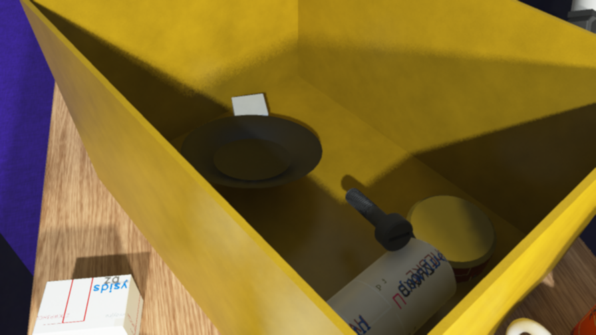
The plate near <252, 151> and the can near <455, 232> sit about 22.2cm from each other.
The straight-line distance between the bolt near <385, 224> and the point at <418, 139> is 18.1cm.
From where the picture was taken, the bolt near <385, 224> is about 40.3cm away.
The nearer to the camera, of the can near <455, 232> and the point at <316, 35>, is the can near <455, 232>.
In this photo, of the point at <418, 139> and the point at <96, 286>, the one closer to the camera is the point at <96, 286>.
